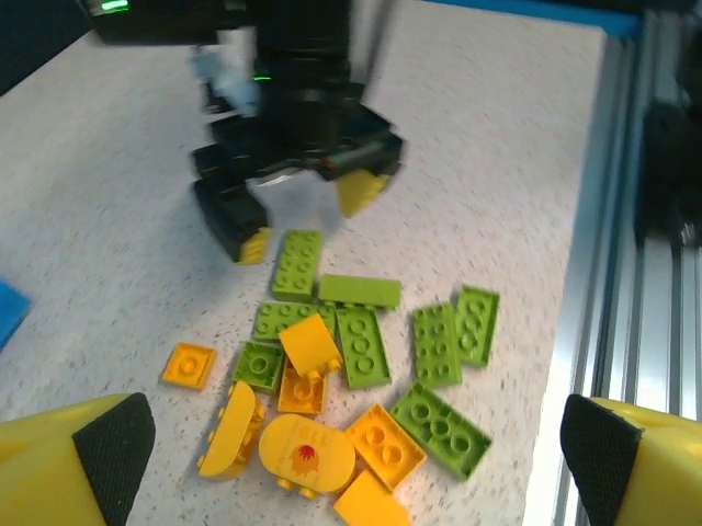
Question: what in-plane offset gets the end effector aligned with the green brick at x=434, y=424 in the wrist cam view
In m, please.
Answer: 0.053 right, 0.157 down

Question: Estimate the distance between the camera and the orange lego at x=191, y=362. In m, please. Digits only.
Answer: 0.331

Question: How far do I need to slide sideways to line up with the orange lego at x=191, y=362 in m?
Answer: 0.129 left

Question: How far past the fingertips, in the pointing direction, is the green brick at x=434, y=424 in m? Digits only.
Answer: 0.141

